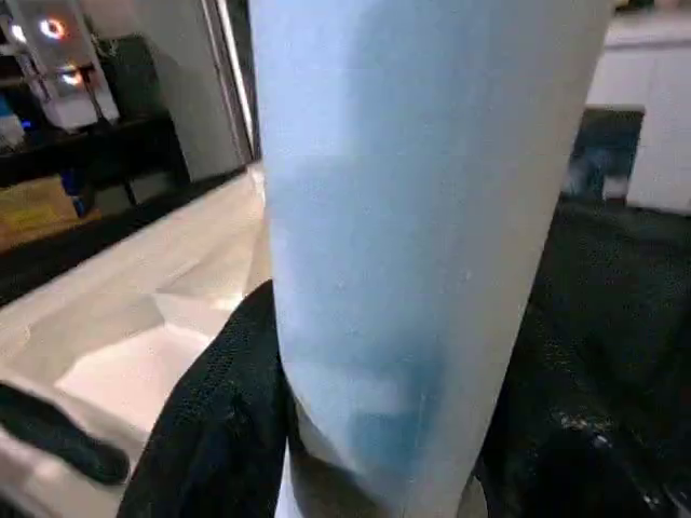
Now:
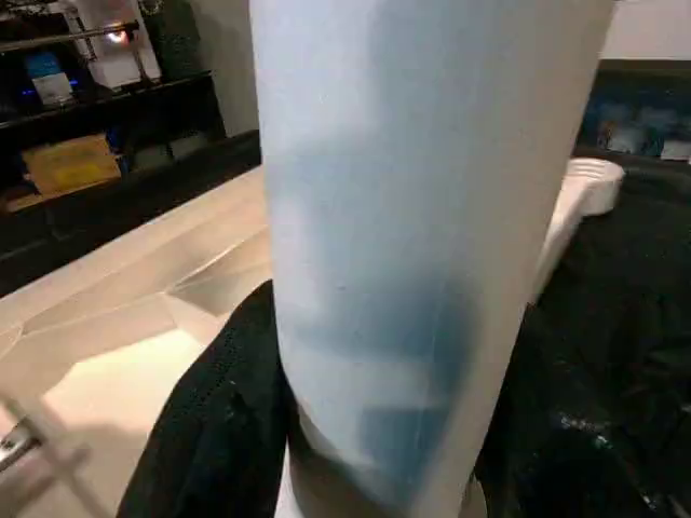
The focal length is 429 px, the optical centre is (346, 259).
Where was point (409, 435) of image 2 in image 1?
moved
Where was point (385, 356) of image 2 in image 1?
moved
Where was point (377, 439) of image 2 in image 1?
moved
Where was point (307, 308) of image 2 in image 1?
moved
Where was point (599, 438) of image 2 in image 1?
on the gripper
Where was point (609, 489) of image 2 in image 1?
on the gripper
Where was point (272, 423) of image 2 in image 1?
on the gripper
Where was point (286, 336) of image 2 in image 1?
on the gripper
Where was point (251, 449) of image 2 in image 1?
on the gripper
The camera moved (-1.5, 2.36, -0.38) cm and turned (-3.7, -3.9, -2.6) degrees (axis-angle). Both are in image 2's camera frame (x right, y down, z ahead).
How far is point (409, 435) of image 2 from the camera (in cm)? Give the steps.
Match in image 1: it moved, so can't triangulate
Estimated depth: about 6.4 cm
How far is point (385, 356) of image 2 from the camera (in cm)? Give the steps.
Match in image 1: it moved, so can't triangulate
Estimated depth: about 5.8 cm
